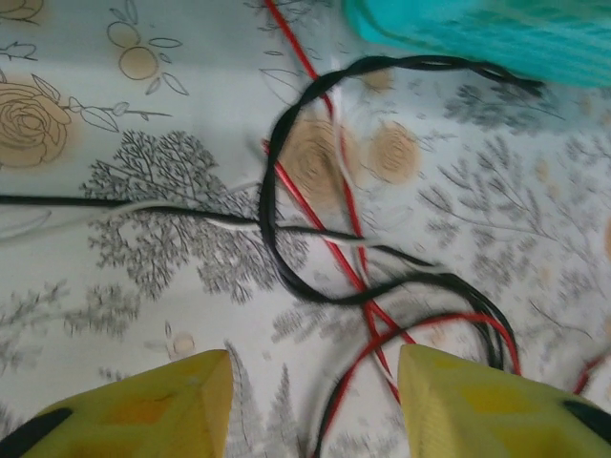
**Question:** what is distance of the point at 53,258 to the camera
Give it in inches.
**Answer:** about 5 inches

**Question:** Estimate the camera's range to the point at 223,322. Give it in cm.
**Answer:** about 14 centimeters

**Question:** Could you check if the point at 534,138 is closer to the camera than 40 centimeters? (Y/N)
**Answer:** Y

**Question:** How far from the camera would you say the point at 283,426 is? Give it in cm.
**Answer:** about 16 centimeters

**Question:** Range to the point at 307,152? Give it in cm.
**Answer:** about 16 centimeters

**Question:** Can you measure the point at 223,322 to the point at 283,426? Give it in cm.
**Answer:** about 5 centimeters

